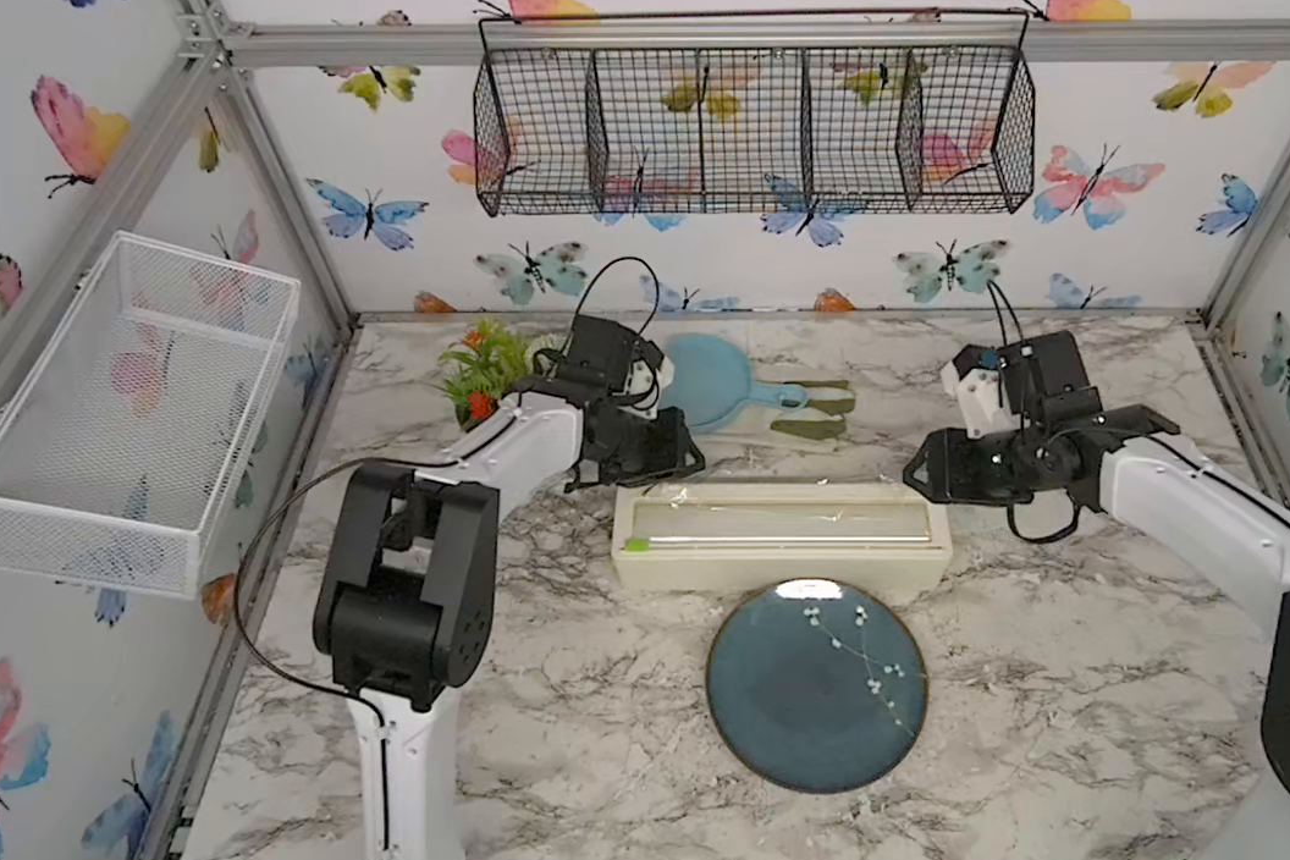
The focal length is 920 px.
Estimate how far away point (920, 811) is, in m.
0.839
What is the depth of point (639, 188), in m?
1.125
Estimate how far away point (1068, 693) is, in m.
0.908
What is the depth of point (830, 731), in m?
0.862
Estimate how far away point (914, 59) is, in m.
0.941
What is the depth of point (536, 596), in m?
0.973
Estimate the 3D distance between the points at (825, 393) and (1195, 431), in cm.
44.8
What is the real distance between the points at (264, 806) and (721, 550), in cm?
48.2
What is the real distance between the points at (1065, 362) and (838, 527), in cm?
30.8
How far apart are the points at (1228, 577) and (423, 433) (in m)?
0.877
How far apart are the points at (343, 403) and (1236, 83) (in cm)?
111.2
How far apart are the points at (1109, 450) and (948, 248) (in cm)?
59.7
